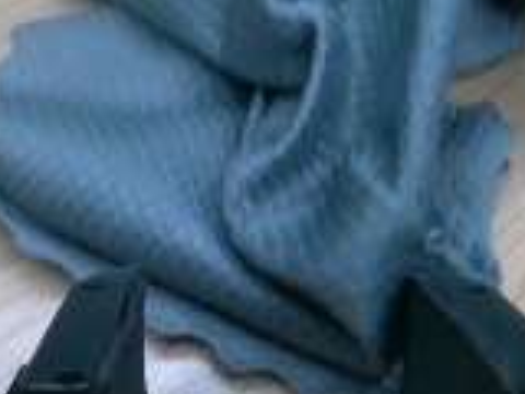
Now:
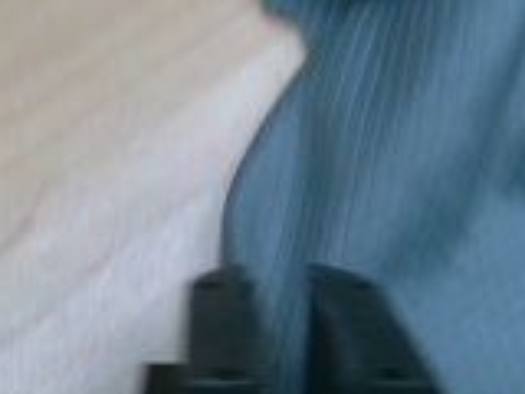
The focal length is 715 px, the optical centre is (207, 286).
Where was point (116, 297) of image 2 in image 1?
out of view
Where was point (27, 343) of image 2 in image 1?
out of view
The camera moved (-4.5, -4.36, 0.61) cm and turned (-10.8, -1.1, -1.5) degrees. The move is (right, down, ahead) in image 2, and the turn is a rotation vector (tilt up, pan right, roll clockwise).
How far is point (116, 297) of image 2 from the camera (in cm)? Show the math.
Same point in image 1: out of view, so can't triangulate
Depth by eye ≈ 12.5 cm
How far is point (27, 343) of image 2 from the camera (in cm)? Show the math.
Same point in image 1: out of view, so can't triangulate
Depth by eye ≈ 12.2 cm
